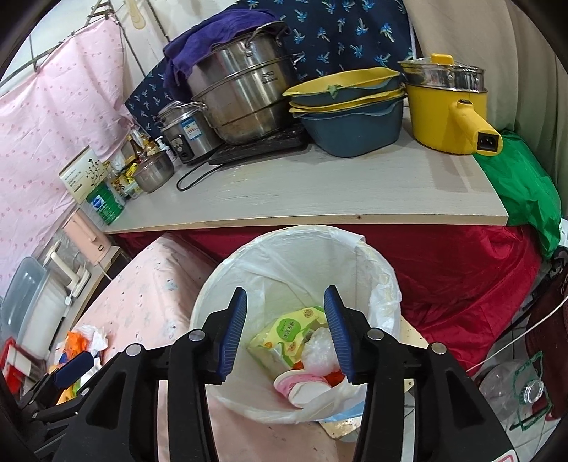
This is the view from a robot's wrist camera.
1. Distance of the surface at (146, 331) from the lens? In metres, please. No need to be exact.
0.29 m
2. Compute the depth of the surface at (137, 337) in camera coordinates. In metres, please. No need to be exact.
0.29 m
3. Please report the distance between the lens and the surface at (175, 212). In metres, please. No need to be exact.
0.49 m
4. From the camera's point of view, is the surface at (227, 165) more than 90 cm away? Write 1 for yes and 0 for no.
0
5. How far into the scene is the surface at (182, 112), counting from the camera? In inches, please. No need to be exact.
24 in
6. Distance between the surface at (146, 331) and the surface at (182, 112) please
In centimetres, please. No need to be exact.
68 cm
